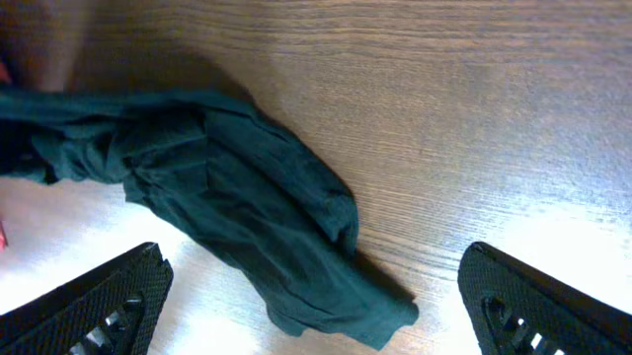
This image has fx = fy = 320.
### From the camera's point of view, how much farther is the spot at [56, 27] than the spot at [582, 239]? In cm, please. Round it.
I'd say 10 centimetres.

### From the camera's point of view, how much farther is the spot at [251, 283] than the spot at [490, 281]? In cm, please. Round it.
I'd say 27 centimetres.

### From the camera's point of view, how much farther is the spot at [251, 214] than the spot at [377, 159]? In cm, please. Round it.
I'd say 5 centimetres.

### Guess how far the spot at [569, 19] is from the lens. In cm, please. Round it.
18 centimetres from the camera.

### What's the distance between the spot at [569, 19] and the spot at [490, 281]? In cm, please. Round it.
I'd say 18 centimetres.

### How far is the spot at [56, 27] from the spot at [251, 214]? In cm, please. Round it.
Best guess: 28 centimetres.

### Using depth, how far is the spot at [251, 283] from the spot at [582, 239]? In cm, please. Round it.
Roughly 29 centimetres.

